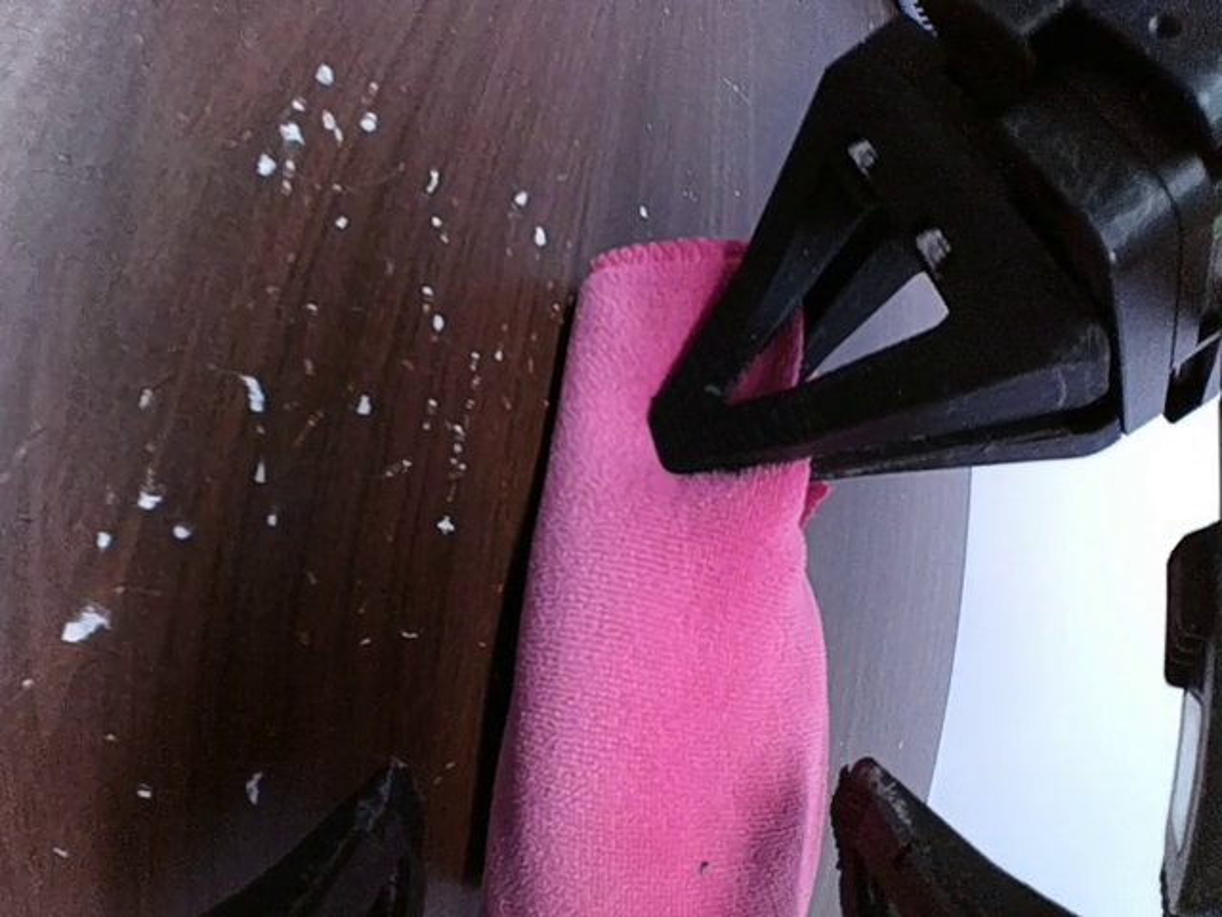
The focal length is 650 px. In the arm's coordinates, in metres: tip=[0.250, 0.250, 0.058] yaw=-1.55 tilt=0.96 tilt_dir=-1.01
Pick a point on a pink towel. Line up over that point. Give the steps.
Pink towel: pixel (663, 772)
Going straight down, the gripper lands at: (628, 800)
Gap right in the image ≈ 0.006 m
Gap up in the image ≈ 0.004 m
Image right, in the arm's axes = (cos(yaw), sin(yaw)) = (cos(-1.55), sin(-1.55)) = (0.021, -1.000)
Image up, in the arm's axes = (-sin(yaw), cos(yaw)) = (1.000, 0.021)
Move = gap right · image right + gap up · image up = 0.006 · (0.021, -1.000) + 0.004 · (1.000, 0.021) = (0.004, -0.006) m
New position = tip + move = (0.250, 0.250) + (0.004, -0.006) = (0.254, 0.244) m
Length of the move = √(0.004² + (-0.006)²) = 0.007 m
Already lined up (within 0.02 m)? 0.007 < 0.02, so yes
